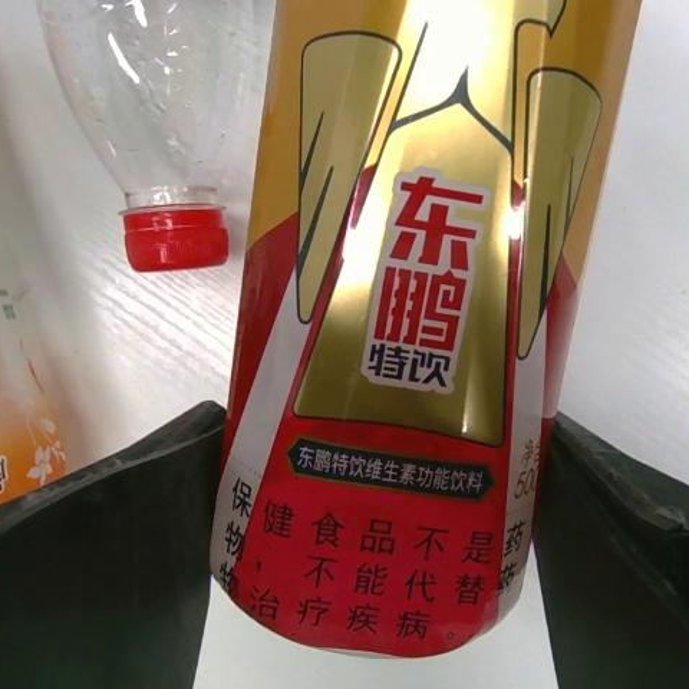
- Would you say the red cap is wider than 0.9 centimetres? (Y/N)
- Y.
- Let me know the depth of the red cap.
- 19.1 centimetres.
- How far from the camera would you say the bottle at x=444, y=101 is?
- 9.3 centimetres.
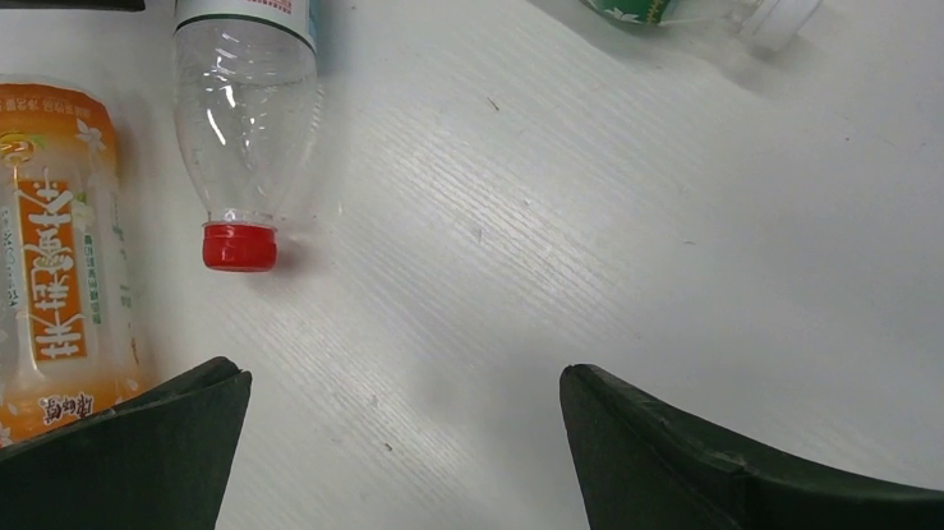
- Let me know the depth of the bottle at x=244, y=38.
- 22.6 centimetres.
- How far from the camera would you say the red cap is?
- 24.0 centimetres.
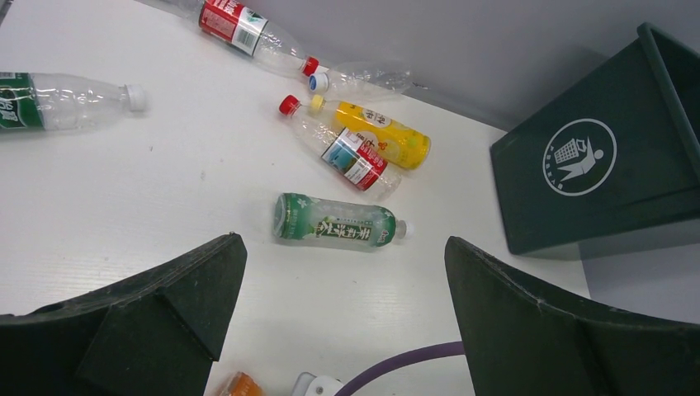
- Let me know the depth of the bottle at x=351, y=157.
- 56.0 centimetres.
- How far from the camera would you say the red cap at x=312, y=62 is?
- 60.4 centimetres.
